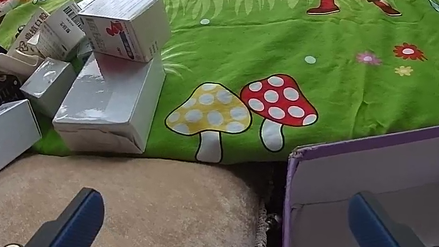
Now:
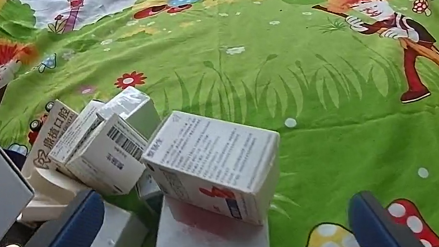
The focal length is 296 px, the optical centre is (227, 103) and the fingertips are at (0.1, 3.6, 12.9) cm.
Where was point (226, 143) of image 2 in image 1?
[127, 1]
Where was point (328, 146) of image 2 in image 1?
[229, 36]
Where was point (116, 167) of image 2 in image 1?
[65, 30]
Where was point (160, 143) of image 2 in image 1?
[90, 5]
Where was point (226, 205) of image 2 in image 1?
[122, 43]
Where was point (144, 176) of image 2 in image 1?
[84, 41]
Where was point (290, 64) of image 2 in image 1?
out of view
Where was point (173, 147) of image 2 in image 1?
[96, 6]
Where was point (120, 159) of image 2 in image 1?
[68, 26]
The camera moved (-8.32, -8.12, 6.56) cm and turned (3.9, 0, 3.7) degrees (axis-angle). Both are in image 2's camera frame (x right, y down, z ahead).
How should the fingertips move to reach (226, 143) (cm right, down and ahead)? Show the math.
Same point in image 1: (127, 1)
Lens distortion: too large to triangulate
Estimated depth ≈ 15.3 cm
Right of the camera = (x - centre x) * depth / focal length = (226 - 227) * 15.3 / 296 = -0.1 cm
Down from the camera = (y - centre y) * depth / focal length = (143 - 103) * 15.3 / 296 = 2.1 cm
Offset = (right, down, depth) - fingertips = (-0.1, 2.1, 15.3) - (0.1, 3.6, 12.9) = (-0.2, -1.5, 2.4) cm
Between the fingers? no
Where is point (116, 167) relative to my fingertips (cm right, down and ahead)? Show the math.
Same point in image 1: (65, 30)
Lens distortion: too large to triangulate
Estimated depth ≈ 17.5 cm
Right of the camera ≈ -7.0 cm
Down from the camera ≈ 4.0 cm
Offset = (right, down, depth) - fingertips = (-7.0, 4.0, 17.5) - (0.1, 3.6, 12.9) = (-7.1, 0.4, 4.6) cm
Between the fingers? no
